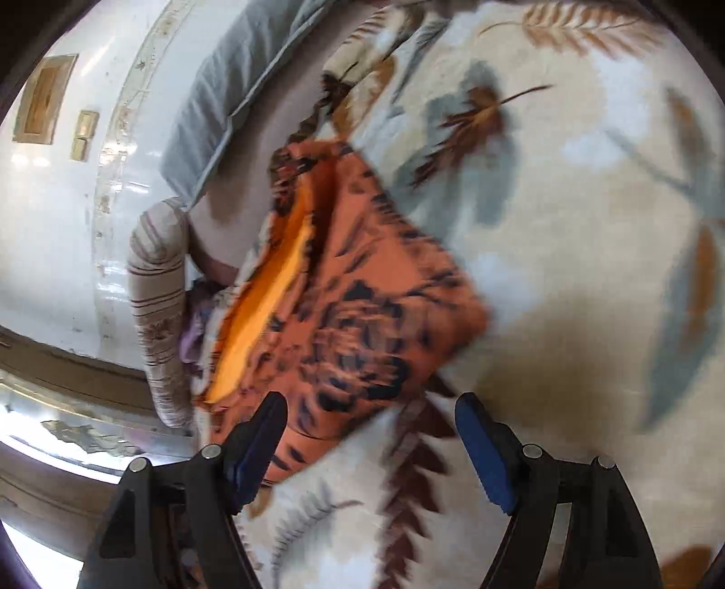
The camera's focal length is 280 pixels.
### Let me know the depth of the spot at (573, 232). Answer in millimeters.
Maybe 91 mm.

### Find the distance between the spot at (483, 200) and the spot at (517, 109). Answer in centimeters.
It's about 7.4 cm.

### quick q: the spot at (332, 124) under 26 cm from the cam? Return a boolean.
false

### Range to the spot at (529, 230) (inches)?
4.3 in from the camera.

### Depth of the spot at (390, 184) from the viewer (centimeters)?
About 20.5 cm from the camera.

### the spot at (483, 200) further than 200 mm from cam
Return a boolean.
false

